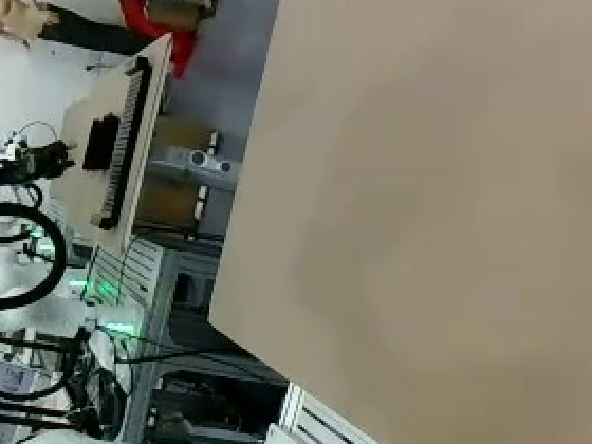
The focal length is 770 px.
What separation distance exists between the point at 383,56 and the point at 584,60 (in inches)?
13.15

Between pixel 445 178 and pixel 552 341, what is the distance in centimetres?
22.1

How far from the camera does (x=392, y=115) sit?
2.778 ft

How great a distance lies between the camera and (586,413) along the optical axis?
512 millimetres

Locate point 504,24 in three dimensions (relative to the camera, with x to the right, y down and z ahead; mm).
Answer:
(200, -186, 695)

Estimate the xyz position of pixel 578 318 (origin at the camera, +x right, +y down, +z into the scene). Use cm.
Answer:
(21.2, 6.6, 54.4)

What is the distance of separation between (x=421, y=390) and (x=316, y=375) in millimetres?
200

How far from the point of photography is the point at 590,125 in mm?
571

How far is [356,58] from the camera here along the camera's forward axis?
0.95 m

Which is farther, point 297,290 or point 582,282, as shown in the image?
point 297,290

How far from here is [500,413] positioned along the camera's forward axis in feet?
1.94

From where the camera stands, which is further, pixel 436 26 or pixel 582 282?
pixel 436 26

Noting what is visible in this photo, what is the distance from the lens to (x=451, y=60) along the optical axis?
2.510ft

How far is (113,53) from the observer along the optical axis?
17.251 ft

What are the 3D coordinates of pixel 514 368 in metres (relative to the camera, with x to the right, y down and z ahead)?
(0.177, 0.112, 0.590)

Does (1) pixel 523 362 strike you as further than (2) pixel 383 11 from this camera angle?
No

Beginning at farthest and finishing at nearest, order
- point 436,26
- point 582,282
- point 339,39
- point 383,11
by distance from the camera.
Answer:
point 339,39 > point 383,11 > point 436,26 > point 582,282

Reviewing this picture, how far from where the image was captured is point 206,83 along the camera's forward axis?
4.59 m

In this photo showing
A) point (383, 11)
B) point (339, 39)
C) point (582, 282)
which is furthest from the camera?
point (339, 39)

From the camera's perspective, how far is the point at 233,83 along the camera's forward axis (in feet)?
13.75

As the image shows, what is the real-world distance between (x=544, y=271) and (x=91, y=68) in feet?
16.57

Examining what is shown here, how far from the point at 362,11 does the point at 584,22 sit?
405mm

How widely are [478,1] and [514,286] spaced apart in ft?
0.98
